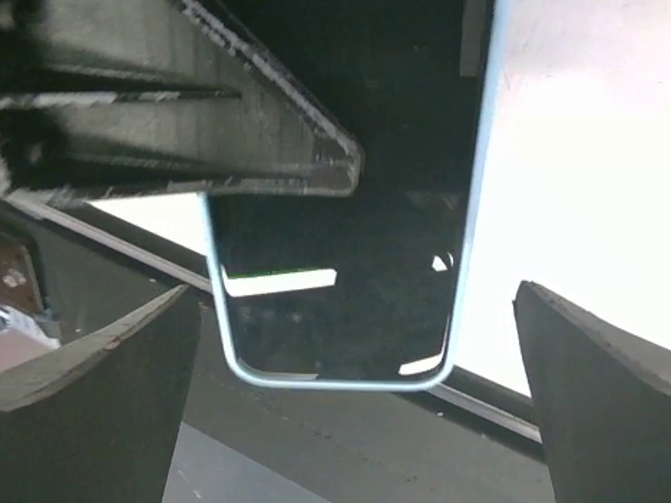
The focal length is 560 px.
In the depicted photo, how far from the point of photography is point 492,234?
0.748 ft

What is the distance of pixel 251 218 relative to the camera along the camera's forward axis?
152 mm

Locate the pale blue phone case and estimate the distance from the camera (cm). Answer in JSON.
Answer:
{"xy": [478, 164], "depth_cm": 13.6}

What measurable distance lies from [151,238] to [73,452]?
0.263 m

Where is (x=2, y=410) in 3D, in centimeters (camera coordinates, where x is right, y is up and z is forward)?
(-4.0, -1.9, 7.0)

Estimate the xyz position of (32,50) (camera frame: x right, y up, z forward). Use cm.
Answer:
(-6.3, 4.2, 11.7)

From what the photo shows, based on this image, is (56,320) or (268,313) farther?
(56,320)

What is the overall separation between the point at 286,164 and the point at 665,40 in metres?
0.126

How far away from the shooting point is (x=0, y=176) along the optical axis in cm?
11.8

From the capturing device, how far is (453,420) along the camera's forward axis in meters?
0.295

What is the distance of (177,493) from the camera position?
0.499m

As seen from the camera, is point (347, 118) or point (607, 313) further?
point (607, 313)

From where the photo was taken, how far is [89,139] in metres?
0.127

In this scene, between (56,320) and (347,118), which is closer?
(347,118)

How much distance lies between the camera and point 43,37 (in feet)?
0.382

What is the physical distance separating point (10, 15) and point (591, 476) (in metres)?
0.141

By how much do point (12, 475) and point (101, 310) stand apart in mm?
347

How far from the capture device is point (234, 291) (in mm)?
167
